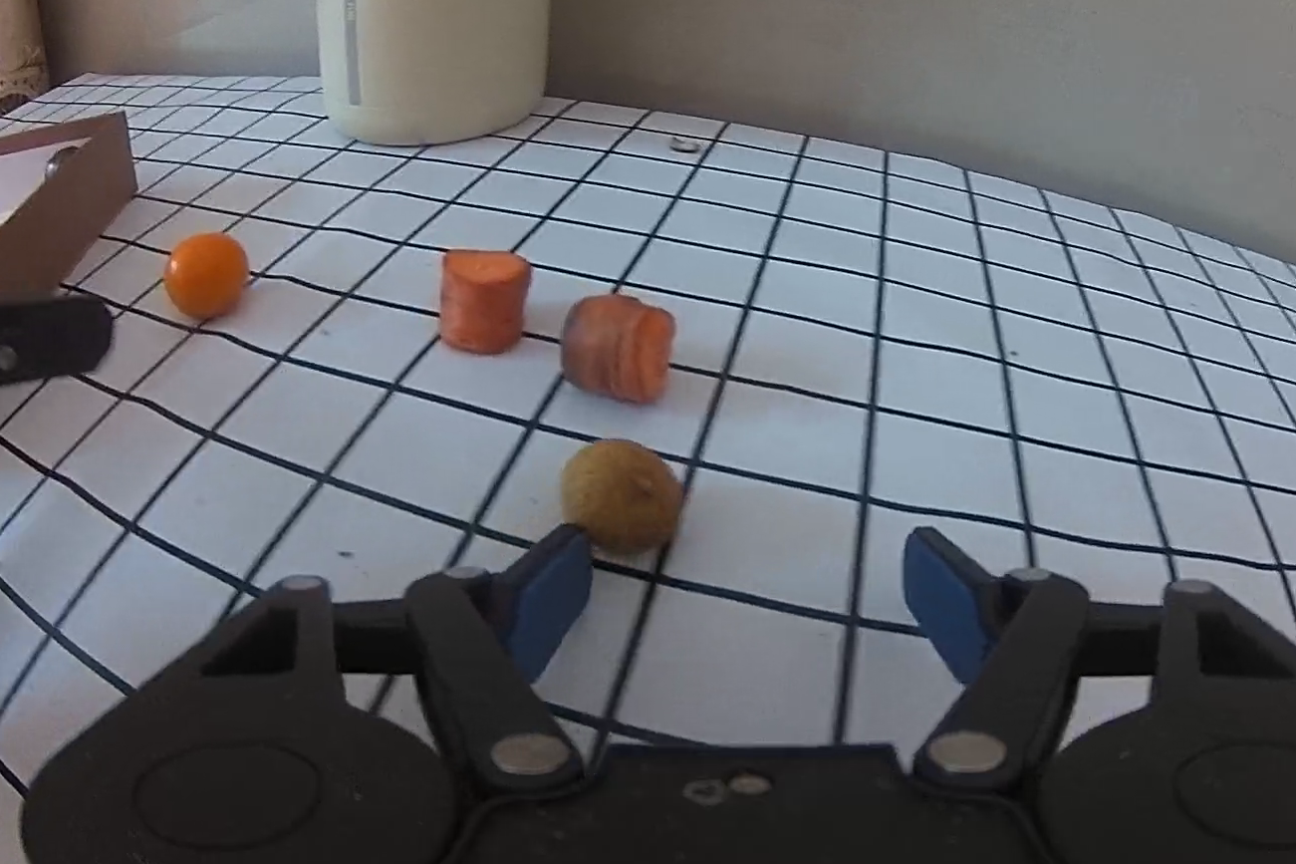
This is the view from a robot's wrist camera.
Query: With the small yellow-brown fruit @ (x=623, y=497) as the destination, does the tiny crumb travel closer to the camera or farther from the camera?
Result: closer
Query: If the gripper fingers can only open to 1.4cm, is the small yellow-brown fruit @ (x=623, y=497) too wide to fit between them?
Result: yes
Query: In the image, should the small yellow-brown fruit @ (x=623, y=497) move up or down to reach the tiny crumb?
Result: up
